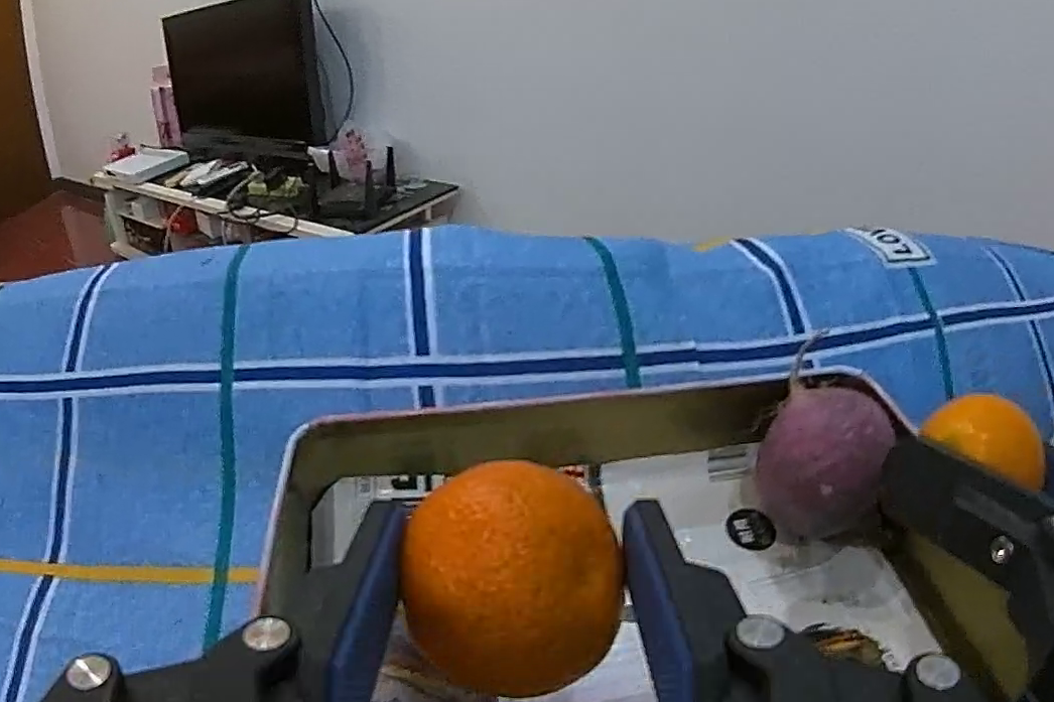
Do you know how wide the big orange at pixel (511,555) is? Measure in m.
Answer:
0.040 m wide.
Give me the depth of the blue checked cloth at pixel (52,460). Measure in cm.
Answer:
20.1 cm.
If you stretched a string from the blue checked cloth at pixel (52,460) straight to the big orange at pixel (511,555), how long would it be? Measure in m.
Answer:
That's roughly 0.216 m.
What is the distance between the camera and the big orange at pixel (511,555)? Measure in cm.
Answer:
Somewhere near 10.0 cm.
